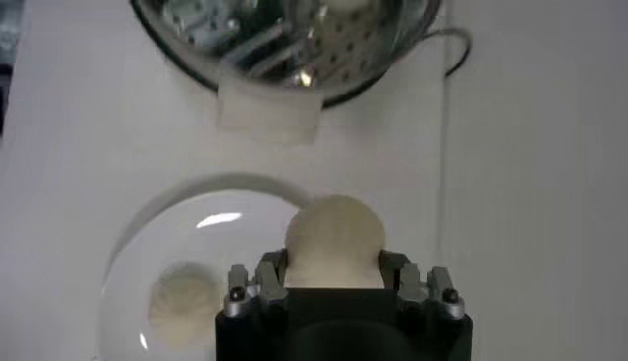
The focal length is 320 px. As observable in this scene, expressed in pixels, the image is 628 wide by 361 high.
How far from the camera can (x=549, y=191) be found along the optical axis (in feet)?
1.918

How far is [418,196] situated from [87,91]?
1.724 ft

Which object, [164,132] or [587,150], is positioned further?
[587,150]

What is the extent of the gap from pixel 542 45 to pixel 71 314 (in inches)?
34.25

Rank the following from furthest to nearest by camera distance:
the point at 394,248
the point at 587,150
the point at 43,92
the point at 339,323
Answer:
1. the point at 587,150
2. the point at 394,248
3. the point at 43,92
4. the point at 339,323

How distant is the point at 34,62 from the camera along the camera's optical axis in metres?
0.419

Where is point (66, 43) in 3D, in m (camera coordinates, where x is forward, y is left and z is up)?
(0.430, 0.340, 0.187)

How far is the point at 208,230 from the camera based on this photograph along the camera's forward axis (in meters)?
0.451

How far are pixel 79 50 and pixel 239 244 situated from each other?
344 millimetres

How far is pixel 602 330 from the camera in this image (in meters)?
0.598

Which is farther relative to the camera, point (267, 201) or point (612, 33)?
point (612, 33)

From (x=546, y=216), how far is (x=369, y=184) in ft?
1.105

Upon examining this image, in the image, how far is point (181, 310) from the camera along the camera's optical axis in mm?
439

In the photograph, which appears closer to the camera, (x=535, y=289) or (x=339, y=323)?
(x=339, y=323)

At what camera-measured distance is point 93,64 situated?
1.433ft

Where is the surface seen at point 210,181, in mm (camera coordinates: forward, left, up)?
(466, 156, 0)

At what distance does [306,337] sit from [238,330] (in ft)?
0.096

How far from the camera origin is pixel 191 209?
449 millimetres

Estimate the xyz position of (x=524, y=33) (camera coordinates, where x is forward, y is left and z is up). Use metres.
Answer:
(0.586, -0.381, 0.273)

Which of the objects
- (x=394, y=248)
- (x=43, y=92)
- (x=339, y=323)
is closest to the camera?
(x=339, y=323)

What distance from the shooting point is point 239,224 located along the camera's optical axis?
18.18 inches

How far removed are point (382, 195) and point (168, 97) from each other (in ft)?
1.192

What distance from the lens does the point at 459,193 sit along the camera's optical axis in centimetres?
53.4
